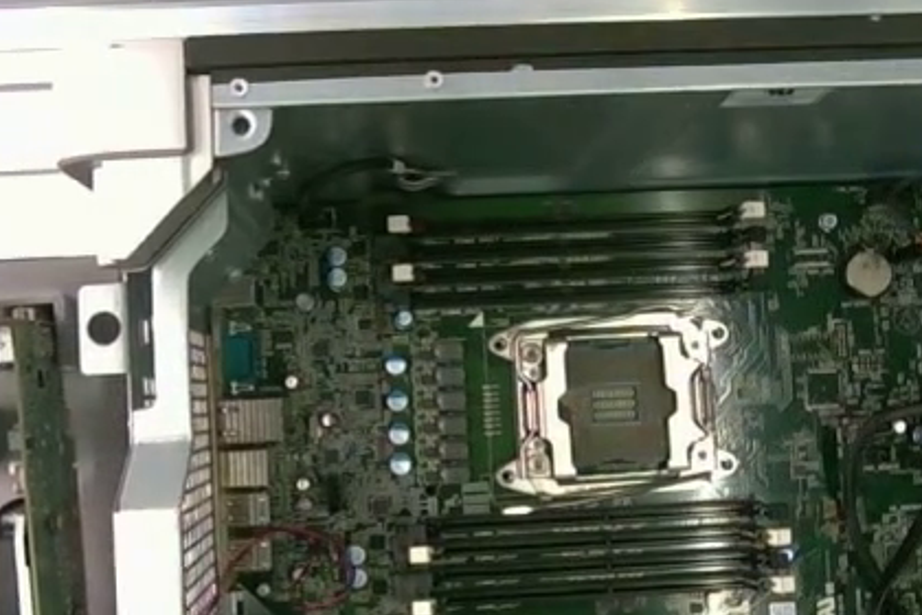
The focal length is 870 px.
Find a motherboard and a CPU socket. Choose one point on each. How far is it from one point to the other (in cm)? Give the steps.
Motherboard: at (534, 431), depth ≈ 36.1 cm
CPU socket: at (613, 389), depth ≈ 36.5 cm
Gap in the image plane ≈ 3.8 cm
Depth gap = 36.5 − 36.1 = 0.4 cm
Distance = √(gap in the image plane² + depth gap²) = √(3.8² + 0.4²) = 3.8 cm
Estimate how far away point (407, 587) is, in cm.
36.0
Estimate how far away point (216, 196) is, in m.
0.233
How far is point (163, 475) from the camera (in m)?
0.220
